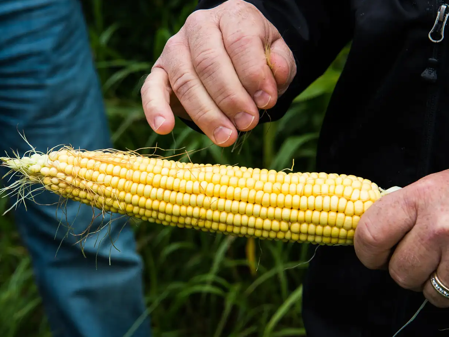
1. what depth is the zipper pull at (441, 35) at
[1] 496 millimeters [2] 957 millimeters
1
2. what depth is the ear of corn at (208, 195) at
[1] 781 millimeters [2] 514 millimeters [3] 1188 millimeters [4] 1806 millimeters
2
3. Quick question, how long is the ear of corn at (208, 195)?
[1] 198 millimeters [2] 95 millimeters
1
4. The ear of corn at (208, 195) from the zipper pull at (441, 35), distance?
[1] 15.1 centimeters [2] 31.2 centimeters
1
